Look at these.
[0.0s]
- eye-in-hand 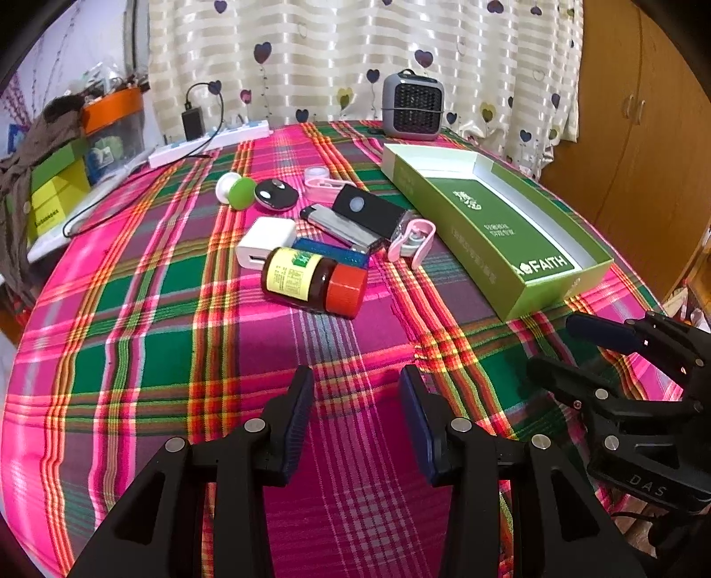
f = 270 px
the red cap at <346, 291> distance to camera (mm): 141
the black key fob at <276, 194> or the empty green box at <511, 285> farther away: black key fob
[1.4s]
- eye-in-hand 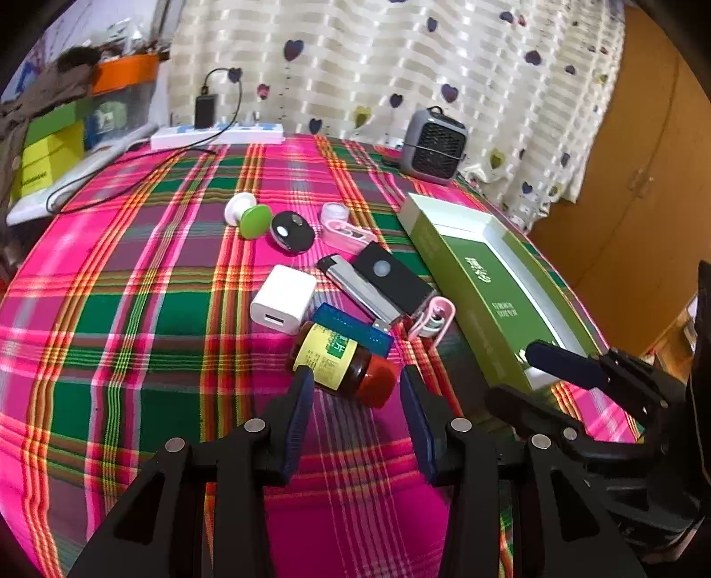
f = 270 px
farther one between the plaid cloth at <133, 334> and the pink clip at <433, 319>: pink clip
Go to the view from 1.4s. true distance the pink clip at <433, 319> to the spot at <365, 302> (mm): 55
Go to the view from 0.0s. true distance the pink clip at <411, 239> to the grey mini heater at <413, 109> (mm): 362
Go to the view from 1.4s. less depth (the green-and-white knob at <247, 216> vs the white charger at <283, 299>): white charger
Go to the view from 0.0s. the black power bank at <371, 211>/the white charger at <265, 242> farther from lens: black power bank
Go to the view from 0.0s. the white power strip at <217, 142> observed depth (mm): 411
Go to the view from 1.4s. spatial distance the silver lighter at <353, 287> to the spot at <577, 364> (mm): 164
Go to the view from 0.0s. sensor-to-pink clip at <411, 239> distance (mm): 196
